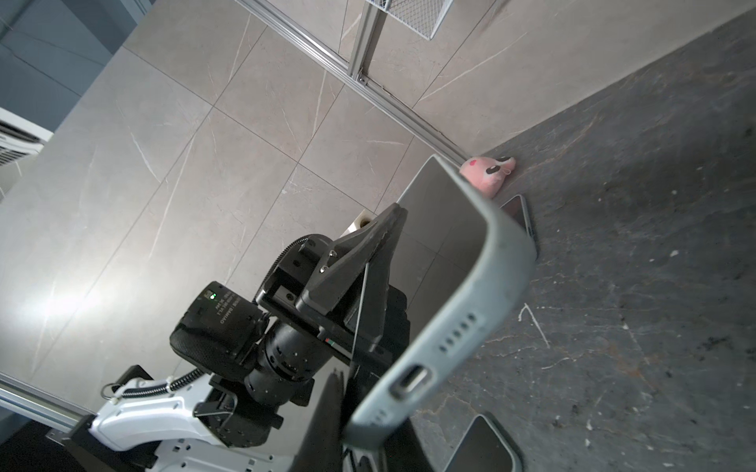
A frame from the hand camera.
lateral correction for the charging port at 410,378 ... right
